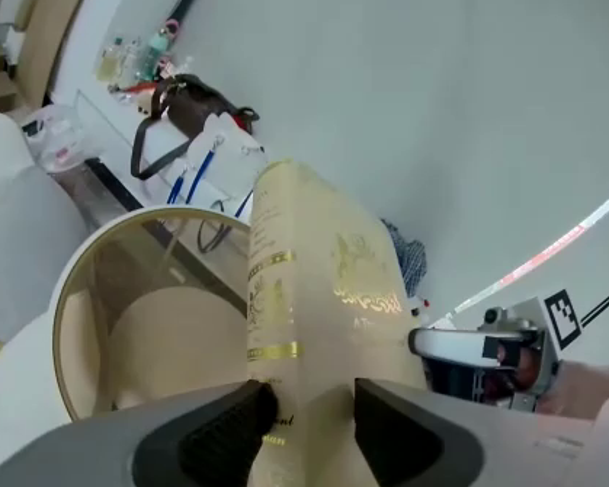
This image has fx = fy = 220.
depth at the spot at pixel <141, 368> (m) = 0.399
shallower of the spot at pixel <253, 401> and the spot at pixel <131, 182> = spot at pixel <253, 401>
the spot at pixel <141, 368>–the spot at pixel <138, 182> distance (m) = 0.677
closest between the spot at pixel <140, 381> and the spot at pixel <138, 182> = spot at pixel <140, 381>
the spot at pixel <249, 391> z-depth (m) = 0.077
